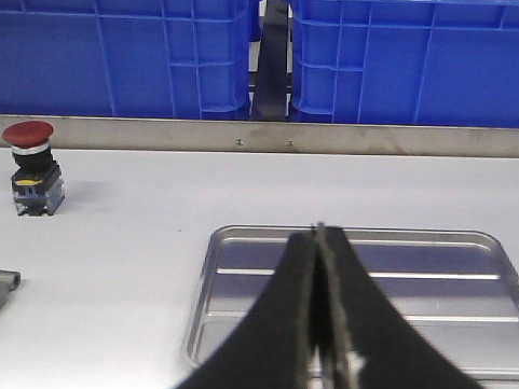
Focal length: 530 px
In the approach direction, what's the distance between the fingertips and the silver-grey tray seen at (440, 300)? 22.0 centimetres
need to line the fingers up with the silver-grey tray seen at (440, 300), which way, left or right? right
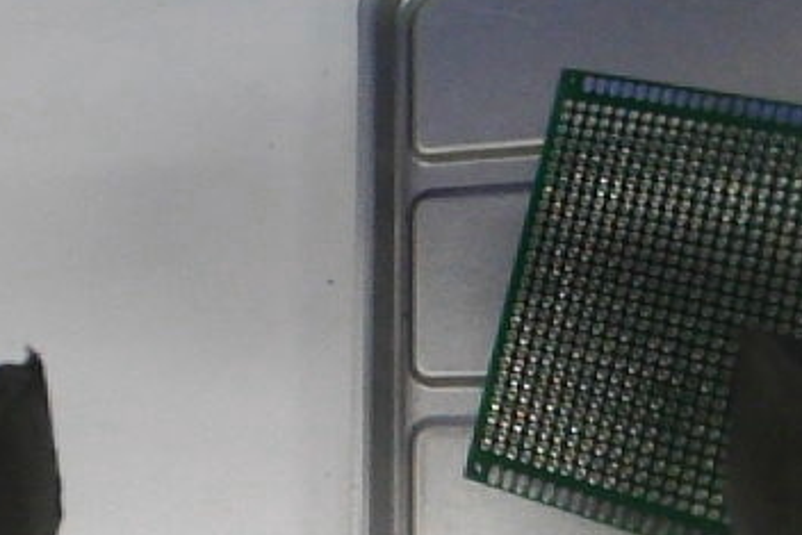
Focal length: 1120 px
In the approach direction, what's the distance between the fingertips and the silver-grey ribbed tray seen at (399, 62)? 12.8 centimetres
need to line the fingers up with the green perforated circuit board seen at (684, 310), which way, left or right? right
